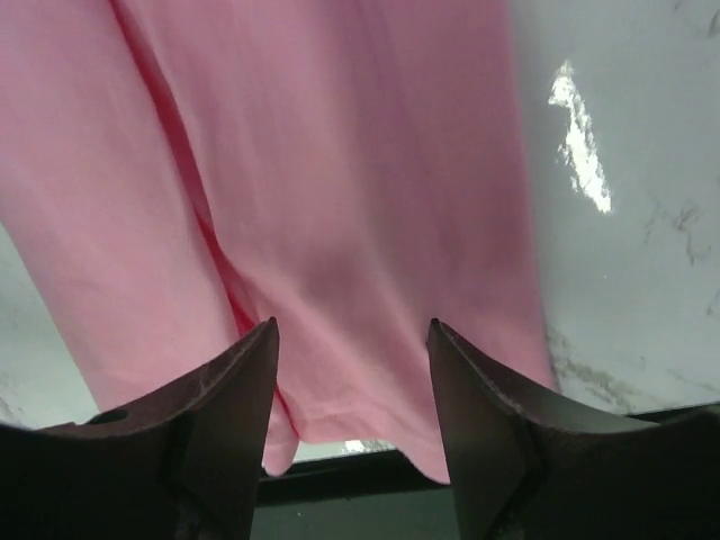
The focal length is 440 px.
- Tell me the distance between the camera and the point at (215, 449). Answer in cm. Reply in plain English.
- The distance between the lens and the point at (215, 449) is 8.4 centimetres.
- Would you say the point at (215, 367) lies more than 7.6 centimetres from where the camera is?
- yes
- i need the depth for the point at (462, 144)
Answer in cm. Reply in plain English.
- The point at (462, 144) appears at a camera distance of 13.8 centimetres.
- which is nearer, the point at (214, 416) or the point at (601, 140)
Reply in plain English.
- Between the point at (214, 416) and the point at (601, 140), the one closer to the camera is the point at (214, 416).
